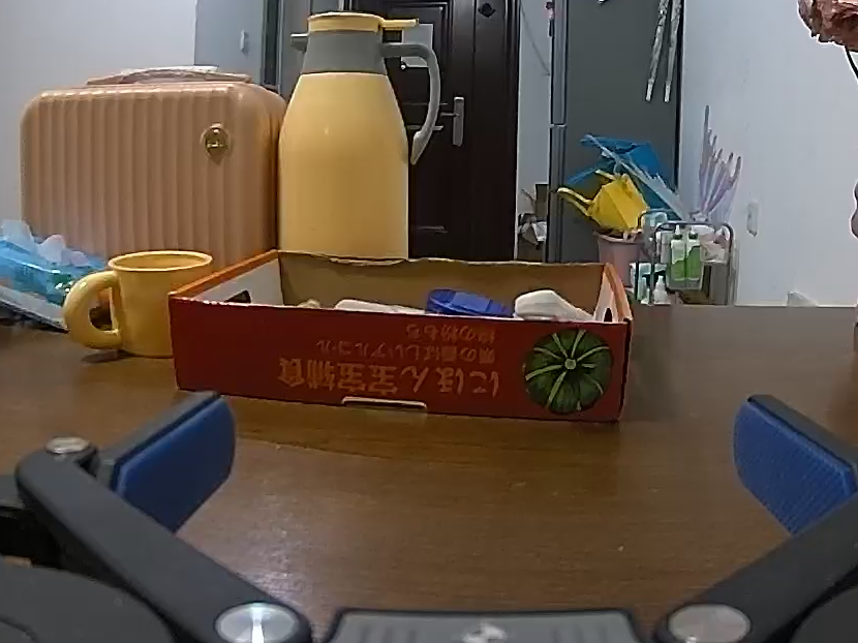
Judging from the image, how far is the yellow mug seen at [136, 282] from the yellow thermos jug seen at [343, 156]? Don't use digits.
Two hundred forty-seven millimetres
What length does the yellow thermos jug seen at [343, 156] have? Don't use digits.
Two hundred forty-nine millimetres
What's the yellow thermos jug seen at [343, 156]'s width? Don't use digits.
One hundred fifty millimetres
From this vantage point, how far off is the yellow mug seen at [136, 282]? Don't use digits.
Five hundred ninety-one millimetres
